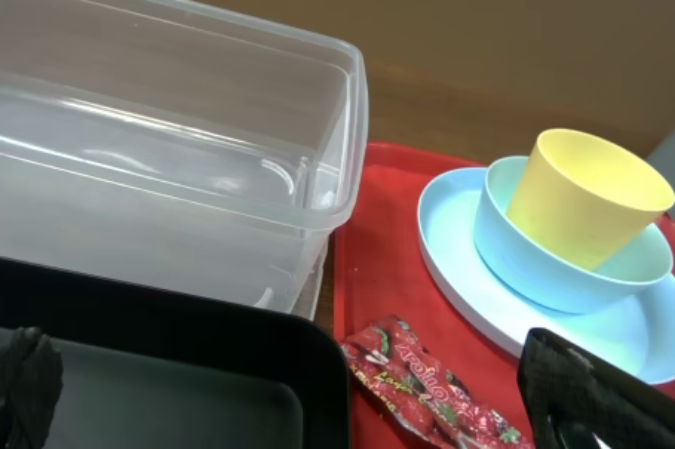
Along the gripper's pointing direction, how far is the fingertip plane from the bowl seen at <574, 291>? 15.6 cm.
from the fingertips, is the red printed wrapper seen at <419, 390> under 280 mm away Yes.
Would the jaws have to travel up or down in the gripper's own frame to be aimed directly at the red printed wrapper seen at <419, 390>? Down.
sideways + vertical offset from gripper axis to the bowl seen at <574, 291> Right 16.9 cm and down 11.0 cm.
